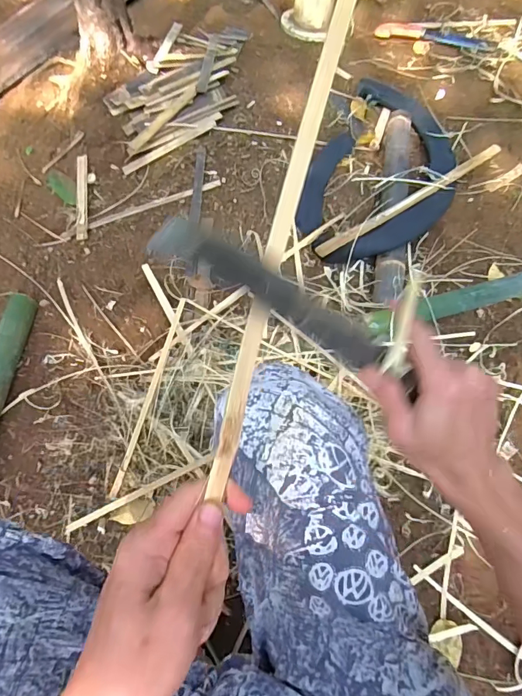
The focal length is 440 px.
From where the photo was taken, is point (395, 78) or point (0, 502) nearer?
point (0, 502)

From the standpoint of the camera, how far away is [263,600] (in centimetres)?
42.4

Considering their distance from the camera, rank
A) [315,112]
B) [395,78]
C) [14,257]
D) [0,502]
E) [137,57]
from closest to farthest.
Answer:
[315,112], [0,502], [14,257], [137,57], [395,78]

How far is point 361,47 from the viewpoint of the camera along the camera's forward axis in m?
1.433

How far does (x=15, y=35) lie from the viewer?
1.389m

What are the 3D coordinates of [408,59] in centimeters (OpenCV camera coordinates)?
(46.7, -91.5, 140.5)

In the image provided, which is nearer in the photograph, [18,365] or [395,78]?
[18,365]

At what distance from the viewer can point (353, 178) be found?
3.641 ft

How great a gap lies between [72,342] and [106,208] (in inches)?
13.47

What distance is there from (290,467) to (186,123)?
100.6 cm

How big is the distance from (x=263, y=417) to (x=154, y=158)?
3.027ft

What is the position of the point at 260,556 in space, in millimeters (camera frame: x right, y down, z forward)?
(0, 192, 406)

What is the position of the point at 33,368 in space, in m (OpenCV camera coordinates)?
(-0.468, 0.043, 0.912)

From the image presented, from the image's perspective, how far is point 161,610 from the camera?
9.16 inches

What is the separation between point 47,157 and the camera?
1.124 metres

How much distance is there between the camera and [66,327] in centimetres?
94.2

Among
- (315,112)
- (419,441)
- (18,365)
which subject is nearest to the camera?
(315,112)

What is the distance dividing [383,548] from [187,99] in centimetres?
111.6

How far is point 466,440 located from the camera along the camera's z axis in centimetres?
32.8

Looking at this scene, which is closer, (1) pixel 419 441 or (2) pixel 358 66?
(1) pixel 419 441

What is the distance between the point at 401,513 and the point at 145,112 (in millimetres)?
1074

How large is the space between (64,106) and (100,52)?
6.61 inches

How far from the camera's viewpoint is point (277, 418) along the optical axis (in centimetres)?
37.3
